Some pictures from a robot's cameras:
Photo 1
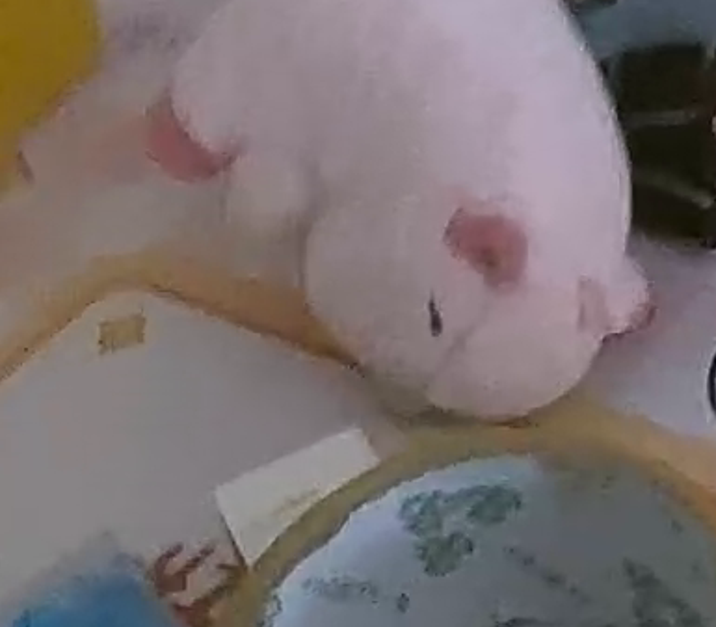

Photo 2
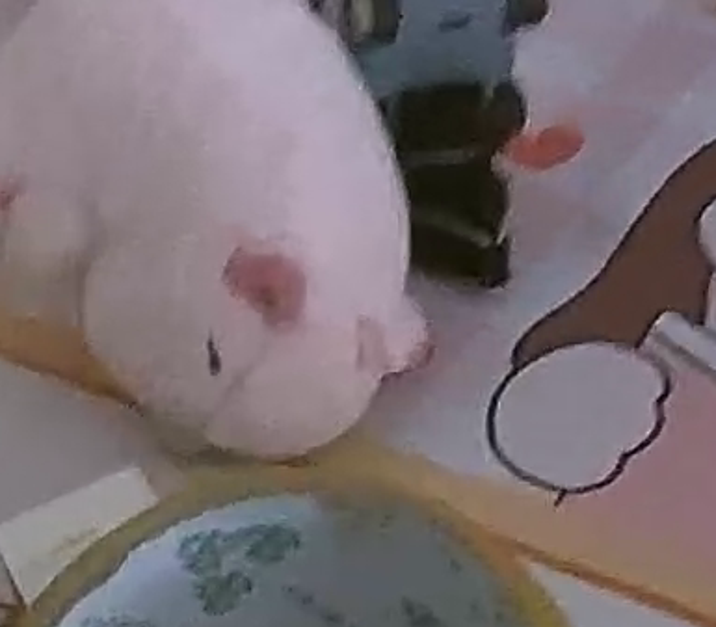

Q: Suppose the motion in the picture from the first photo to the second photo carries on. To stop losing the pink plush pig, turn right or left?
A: left
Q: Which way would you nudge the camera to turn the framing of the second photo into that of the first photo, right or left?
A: left
